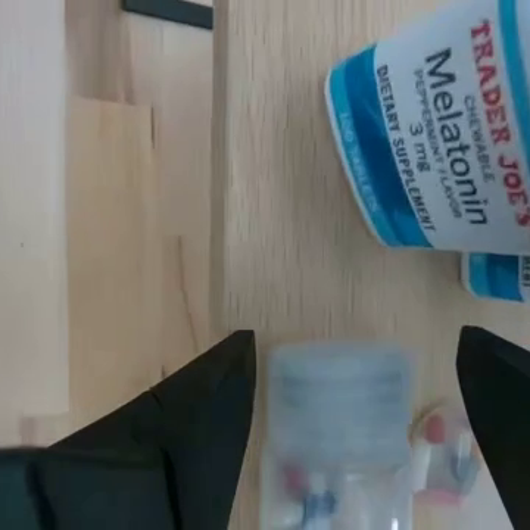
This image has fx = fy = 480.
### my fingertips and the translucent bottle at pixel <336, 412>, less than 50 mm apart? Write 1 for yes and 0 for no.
1

